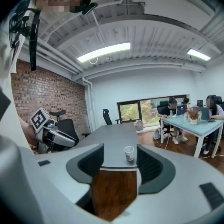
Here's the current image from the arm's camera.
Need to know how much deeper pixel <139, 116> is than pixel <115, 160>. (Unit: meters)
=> Around 2.14 m.
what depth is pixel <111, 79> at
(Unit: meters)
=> Around 2.51 m.
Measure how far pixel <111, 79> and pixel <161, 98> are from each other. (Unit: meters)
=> Around 2.27 m.
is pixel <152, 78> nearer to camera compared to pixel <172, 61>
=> No.
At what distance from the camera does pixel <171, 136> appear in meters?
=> Around 1.48 m.
